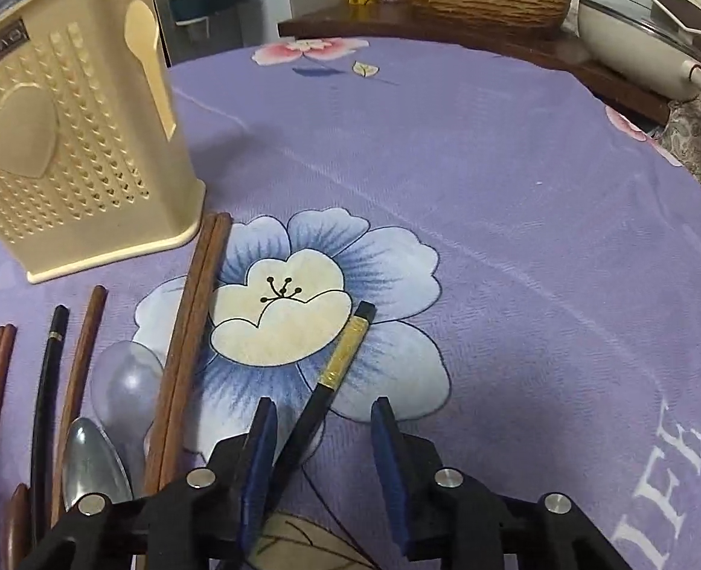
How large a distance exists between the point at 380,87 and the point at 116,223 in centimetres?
26.4

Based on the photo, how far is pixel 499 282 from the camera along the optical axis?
6.39 inches

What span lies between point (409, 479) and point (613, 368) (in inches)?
4.45

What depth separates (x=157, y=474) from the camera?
104 mm

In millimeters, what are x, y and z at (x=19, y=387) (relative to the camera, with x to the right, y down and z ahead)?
(-173, 51, 131)

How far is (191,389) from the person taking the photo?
0.132 m

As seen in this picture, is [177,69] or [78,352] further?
[177,69]

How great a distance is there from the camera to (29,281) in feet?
0.578

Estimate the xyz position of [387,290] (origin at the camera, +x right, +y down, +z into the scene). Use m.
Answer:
(0.016, 0.002, 0.163)

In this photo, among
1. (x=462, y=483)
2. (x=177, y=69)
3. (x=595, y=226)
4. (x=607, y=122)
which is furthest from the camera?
(x=177, y=69)

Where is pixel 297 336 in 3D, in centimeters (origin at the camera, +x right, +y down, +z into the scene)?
(-2.1, 2.1, 15.0)

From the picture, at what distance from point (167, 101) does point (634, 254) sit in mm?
273

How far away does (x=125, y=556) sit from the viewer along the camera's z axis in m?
0.053

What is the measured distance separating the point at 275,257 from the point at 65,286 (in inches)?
5.27

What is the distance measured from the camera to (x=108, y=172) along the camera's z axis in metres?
0.145

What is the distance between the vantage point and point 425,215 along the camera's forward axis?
194mm

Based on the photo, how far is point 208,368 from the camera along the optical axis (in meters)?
0.142

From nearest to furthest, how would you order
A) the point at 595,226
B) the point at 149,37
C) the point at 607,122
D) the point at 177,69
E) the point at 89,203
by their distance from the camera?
the point at 149,37 → the point at 89,203 → the point at 595,226 → the point at 607,122 → the point at 177,69

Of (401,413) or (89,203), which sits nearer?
(401,413)

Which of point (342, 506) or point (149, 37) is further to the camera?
point (149, 37)

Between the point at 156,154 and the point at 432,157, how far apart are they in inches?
6.54

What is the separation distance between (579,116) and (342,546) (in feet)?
1.229

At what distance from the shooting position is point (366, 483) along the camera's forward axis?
11.2cm
